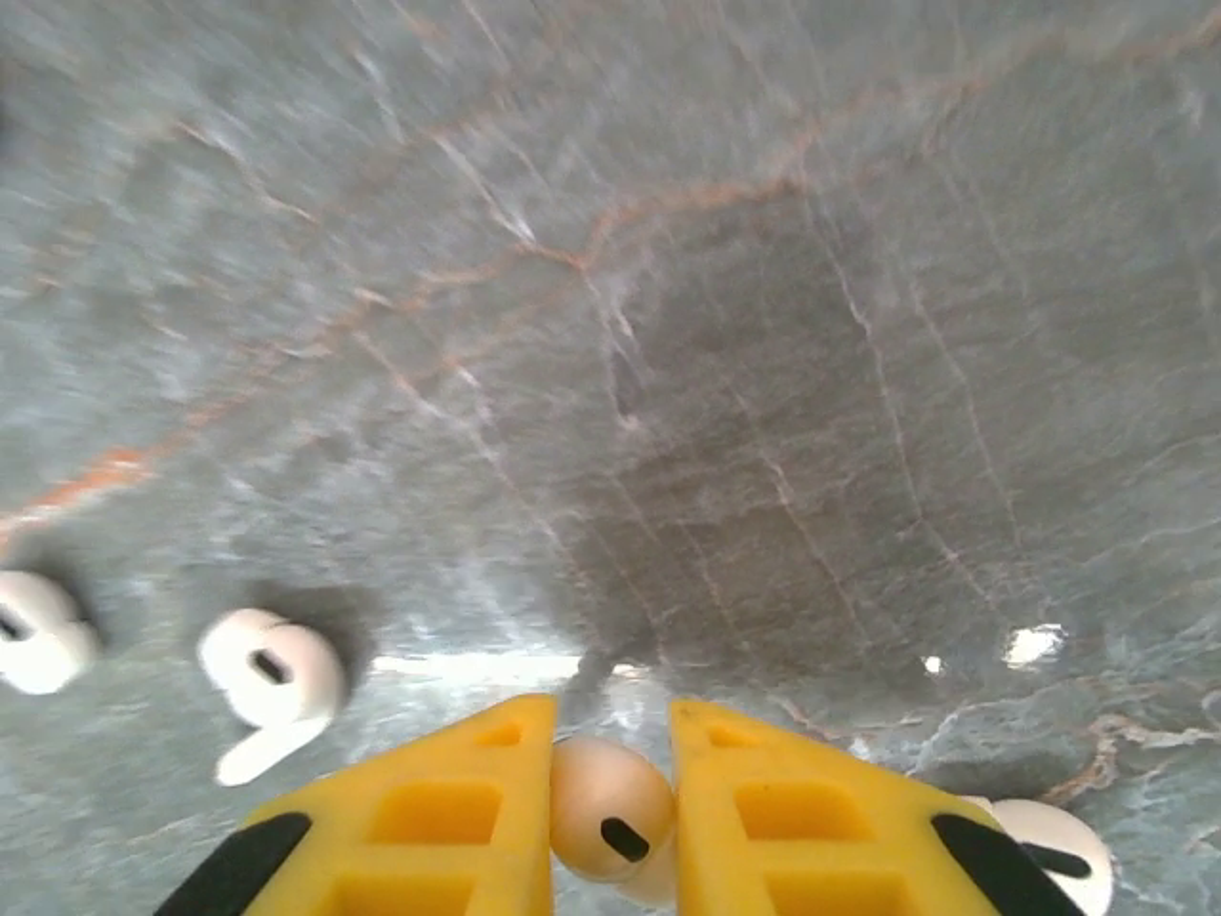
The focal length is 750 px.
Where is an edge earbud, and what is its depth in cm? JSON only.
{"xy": [35, 636], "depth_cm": 12.3}
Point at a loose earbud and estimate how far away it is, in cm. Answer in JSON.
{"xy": [268, 678], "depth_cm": 11.1}
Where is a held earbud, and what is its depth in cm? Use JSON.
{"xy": [611, 798], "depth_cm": 8.4}
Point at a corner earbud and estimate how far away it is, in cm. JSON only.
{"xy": [1054, 840], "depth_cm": 9.6}
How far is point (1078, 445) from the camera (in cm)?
9.6
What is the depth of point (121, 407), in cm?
12.1
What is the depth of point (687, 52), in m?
0.095
